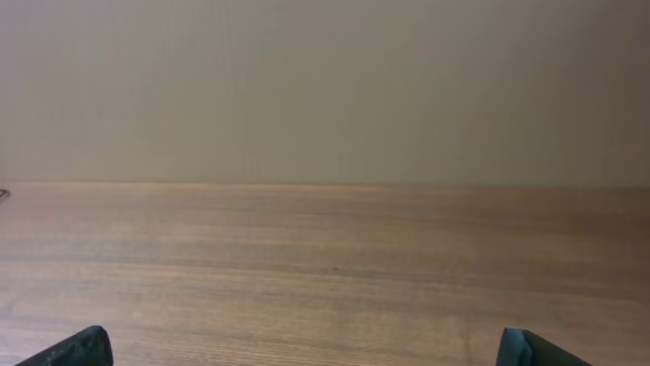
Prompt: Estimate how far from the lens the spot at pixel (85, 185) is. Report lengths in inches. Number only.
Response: 26.7

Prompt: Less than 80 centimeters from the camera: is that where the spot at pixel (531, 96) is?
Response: Yes

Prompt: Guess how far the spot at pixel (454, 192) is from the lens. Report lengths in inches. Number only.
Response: 23.1

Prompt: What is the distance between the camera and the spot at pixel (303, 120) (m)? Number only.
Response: 0.598

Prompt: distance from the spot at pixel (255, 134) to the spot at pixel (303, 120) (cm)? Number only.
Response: 7.7

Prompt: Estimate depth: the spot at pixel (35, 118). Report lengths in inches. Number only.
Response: 25.8

